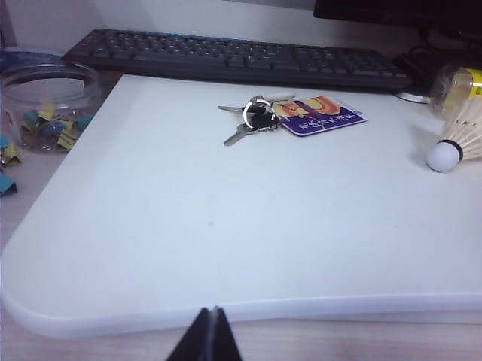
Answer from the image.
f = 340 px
Spin the picture a full turn in its own plane. Which side of the purple card at column 312, row 116 is the shuttlecock at column 459, row 144 on then, left or right? Answer: right
If the shuttlecock at column 459, row 144 were mistakenly moved to exactly where the purple card at column 312, row 116 is, would it shift to the left or right? Answer: left
If the arm reached for the image centre instead of the black keyboard at column 154, row 54, which way would it be off from the black keyboard at column 154, row 54, left or right? Answer: right
